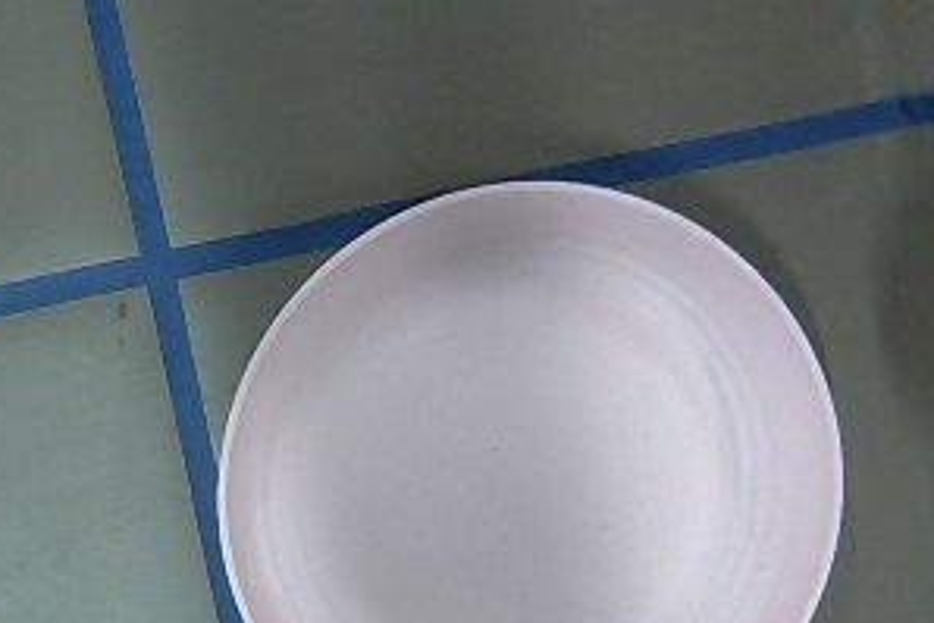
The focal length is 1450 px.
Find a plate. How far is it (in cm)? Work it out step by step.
Position in the image: (531, 530)
Opposite edges: (220, 491), (841, 491)
Size in pixels = 841 - 220 = 621 px
Real size ≈ 19.9 cm
Distance = focal length × real size / size in pixels = 1450 × 19.9 / 621 = 46.5 cm
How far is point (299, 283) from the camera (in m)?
0.480
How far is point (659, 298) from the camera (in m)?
0.472
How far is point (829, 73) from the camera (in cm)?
47.0
